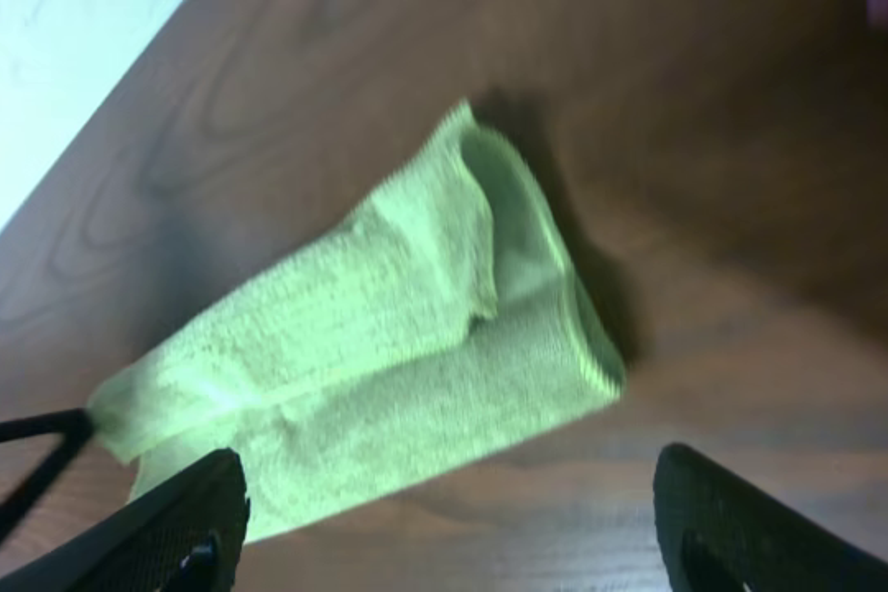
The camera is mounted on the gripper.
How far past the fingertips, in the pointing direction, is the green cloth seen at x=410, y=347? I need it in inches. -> about 3.9 in
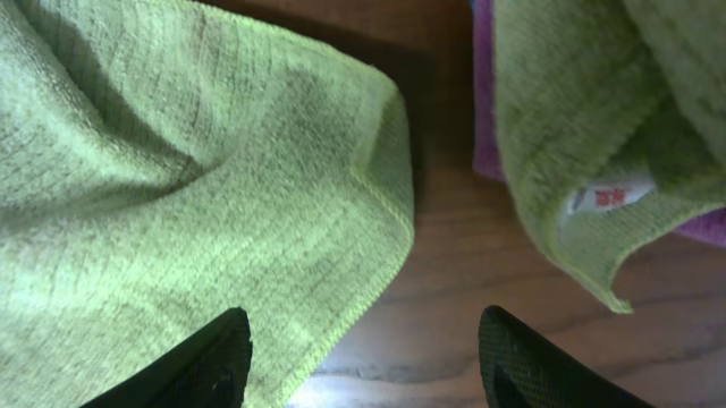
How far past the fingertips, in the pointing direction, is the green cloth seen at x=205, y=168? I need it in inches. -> about 3.3 in
